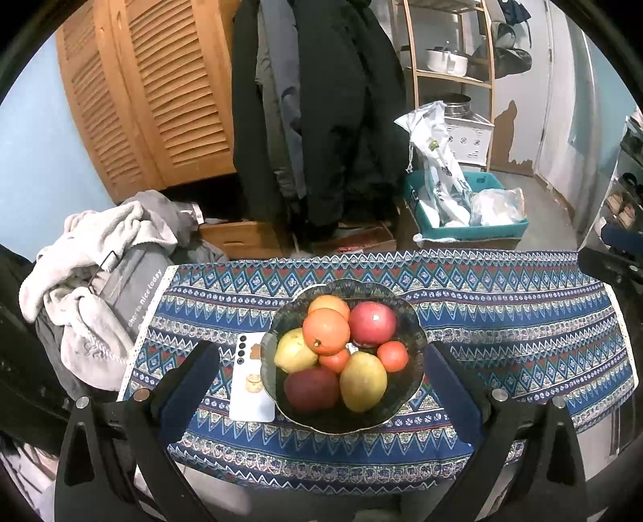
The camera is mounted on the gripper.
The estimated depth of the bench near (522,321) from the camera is 34.4 cm.
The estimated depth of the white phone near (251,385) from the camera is 34.6 cm.
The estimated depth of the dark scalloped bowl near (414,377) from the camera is 28.8 cm.
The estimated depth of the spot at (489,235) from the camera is 54.1 cm.
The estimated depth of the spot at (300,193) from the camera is 62.9 cm.
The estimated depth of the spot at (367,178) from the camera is 65.6 cm.
